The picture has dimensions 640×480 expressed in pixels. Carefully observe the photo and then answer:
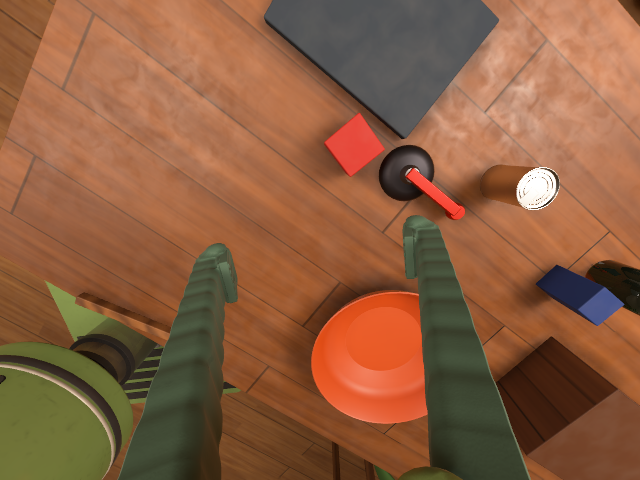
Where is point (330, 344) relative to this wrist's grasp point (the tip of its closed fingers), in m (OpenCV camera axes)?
(0.022, 0.191, 0.294)

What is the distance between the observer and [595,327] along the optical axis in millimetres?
536

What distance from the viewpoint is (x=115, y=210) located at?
471mm

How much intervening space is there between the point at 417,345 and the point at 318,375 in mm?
204

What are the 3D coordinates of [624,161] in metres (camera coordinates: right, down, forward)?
(0.492, -0.127, 0.442)

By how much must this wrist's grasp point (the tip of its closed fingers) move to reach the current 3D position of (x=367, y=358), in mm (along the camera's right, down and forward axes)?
(98, 229, 319)

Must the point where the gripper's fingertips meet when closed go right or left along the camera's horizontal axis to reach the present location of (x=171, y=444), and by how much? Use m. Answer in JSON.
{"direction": "left", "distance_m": 0.036}

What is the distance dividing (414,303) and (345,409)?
240mm

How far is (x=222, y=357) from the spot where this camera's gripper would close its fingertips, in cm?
12.0

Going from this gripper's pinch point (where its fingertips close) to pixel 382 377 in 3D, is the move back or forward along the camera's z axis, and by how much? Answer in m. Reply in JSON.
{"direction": "forward", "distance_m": 0.327}

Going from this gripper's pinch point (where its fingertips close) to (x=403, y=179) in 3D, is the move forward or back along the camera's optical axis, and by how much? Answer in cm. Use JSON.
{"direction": "forward", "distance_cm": 19.1}

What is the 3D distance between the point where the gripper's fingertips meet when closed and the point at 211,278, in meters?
0.090

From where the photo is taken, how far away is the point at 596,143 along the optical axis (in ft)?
1.425

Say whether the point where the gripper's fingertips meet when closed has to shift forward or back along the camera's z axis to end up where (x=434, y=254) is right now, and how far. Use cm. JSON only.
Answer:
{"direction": "back", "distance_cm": 7.6}

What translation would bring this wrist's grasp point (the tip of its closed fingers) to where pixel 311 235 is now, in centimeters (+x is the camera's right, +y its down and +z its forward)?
(-1.3, -1.8, 24.9)

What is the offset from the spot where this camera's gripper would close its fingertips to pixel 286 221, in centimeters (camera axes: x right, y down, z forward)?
(-5.6, -4.2, 24.2)

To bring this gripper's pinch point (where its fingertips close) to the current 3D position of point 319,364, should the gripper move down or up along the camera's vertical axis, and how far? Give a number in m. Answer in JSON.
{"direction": "down", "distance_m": 0.220}

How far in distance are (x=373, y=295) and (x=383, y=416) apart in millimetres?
269

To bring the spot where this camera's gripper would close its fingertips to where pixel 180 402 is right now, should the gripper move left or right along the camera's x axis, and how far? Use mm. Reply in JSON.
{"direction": "left", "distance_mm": 40}

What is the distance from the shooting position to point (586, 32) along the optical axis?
39.0 cm
